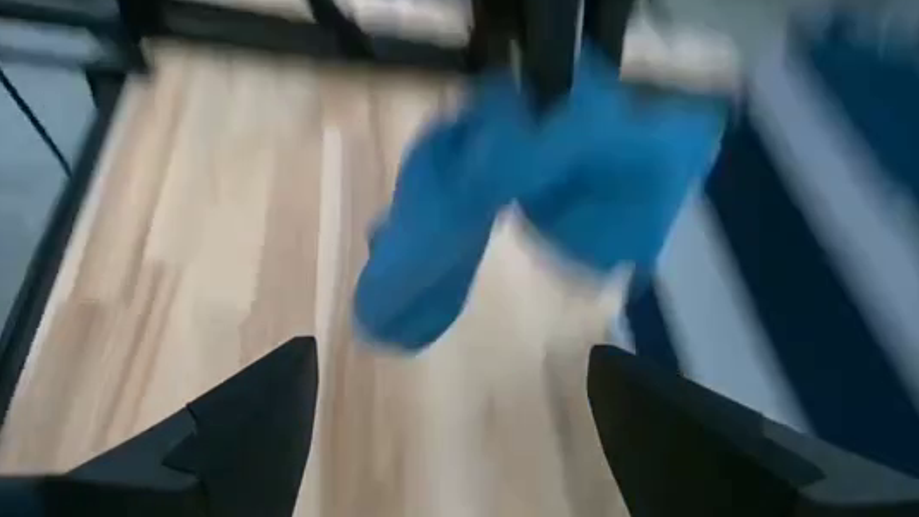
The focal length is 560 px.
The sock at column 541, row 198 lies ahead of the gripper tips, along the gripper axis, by 9.4 centimeters.
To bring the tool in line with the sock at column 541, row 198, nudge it right.
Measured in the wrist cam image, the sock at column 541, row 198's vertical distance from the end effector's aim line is 1.1 centimeters up.
